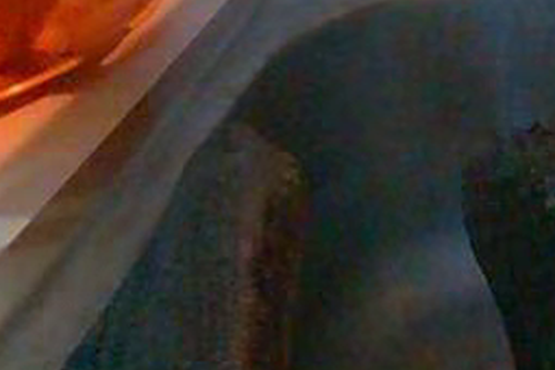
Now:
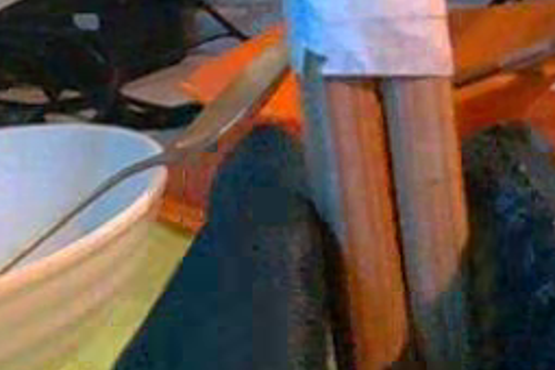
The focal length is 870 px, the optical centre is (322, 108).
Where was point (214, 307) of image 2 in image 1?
on the gripper
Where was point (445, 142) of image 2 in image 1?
moved
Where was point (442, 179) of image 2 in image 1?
moved
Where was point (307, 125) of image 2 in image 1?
moved
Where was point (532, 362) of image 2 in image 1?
on the gripper
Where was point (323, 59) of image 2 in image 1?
moved
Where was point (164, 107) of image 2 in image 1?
out of view
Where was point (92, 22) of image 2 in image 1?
out of view
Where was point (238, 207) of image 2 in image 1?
on the gripper
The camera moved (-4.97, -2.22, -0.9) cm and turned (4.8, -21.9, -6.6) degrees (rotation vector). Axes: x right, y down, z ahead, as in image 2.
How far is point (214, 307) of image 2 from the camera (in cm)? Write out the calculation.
In image 1: it moves with the camera, so can't triangulate
Estimated depth ≈ 6.8 cm
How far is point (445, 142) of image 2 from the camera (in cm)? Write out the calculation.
In image 1: it moved, so can't triangulate
Estimated depth ≈ 8.2 cm
